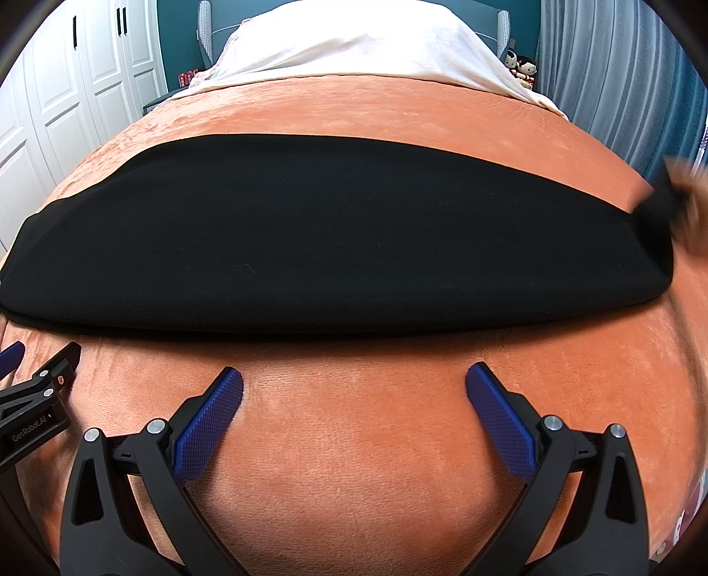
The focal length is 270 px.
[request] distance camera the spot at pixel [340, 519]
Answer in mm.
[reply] I'd estimate 68 mm.
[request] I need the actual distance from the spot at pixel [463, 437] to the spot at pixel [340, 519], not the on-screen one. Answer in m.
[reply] Roughly 0.056 m in a straight line.
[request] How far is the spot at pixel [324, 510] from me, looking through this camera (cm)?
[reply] It's about 7.0 cm away.
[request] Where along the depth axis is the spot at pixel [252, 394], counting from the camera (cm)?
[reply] I'd say 10.0 cm.
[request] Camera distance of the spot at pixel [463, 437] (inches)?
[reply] The camera is 3.5 in from the spot at pixel [463, 437].
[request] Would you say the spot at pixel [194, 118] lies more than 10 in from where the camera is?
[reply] Yes
